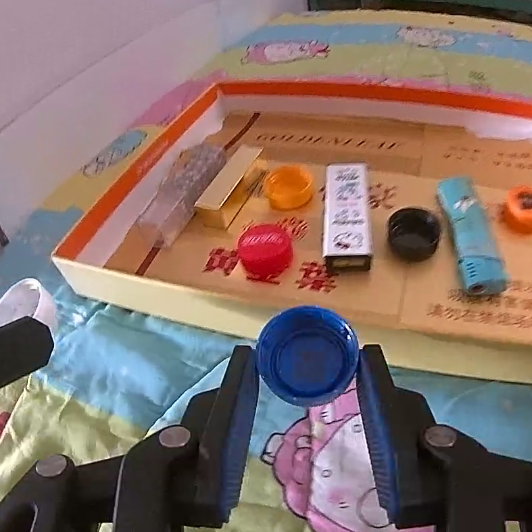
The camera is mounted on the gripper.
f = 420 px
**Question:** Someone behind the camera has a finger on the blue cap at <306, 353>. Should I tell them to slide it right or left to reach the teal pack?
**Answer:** Right

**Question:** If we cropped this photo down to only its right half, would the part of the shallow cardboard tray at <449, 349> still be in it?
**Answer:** Yes

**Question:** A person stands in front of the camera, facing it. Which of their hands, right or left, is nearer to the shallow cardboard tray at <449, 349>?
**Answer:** Left

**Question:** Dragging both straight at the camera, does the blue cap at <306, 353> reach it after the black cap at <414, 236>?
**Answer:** No

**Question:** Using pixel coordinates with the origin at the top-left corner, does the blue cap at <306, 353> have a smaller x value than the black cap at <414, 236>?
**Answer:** Yes

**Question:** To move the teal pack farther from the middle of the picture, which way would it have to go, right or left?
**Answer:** Right

